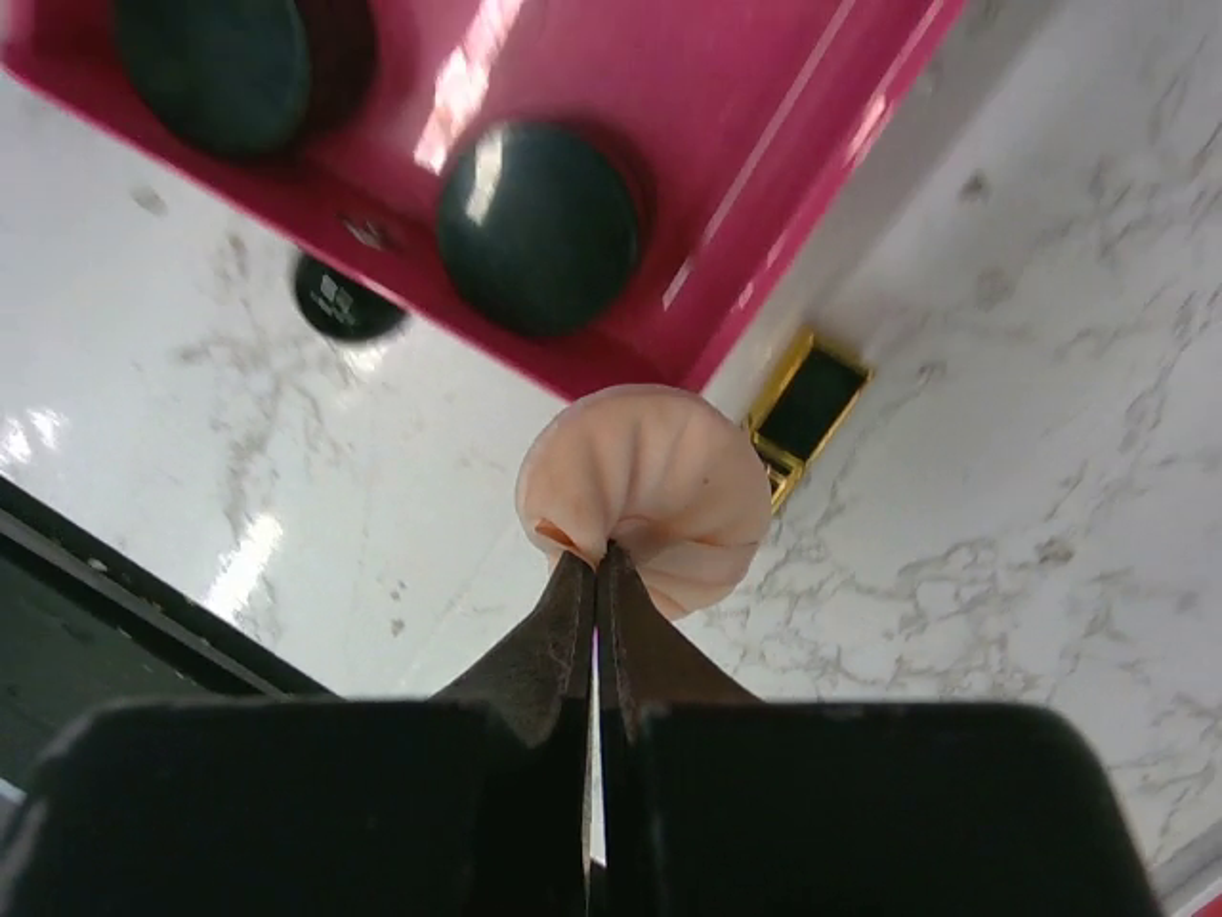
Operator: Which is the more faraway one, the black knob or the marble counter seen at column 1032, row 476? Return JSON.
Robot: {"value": "marble counter"}
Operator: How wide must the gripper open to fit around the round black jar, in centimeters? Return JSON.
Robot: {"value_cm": 4.4}
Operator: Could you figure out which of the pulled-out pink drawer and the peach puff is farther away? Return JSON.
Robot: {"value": "pulled-out pink drawer"}
